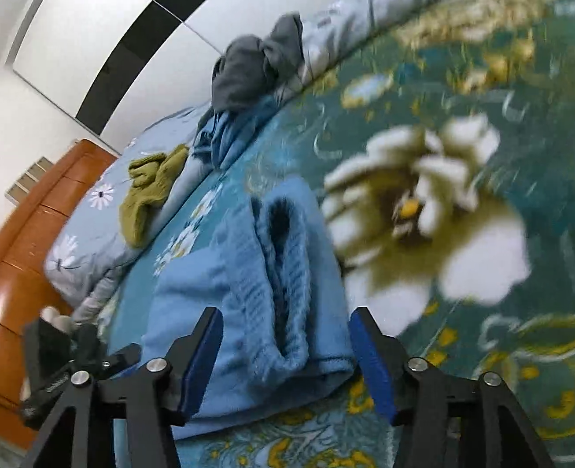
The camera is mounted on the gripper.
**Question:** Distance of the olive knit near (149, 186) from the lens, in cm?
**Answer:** 58.9

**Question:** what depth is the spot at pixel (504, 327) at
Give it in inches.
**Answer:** 3.0

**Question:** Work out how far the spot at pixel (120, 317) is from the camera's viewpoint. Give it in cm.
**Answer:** 51.8

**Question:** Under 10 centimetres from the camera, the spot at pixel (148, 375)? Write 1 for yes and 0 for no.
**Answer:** 1

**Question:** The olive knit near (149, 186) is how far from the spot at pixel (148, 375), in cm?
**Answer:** 62.1

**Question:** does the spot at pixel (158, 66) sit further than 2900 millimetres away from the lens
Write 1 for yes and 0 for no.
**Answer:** 0

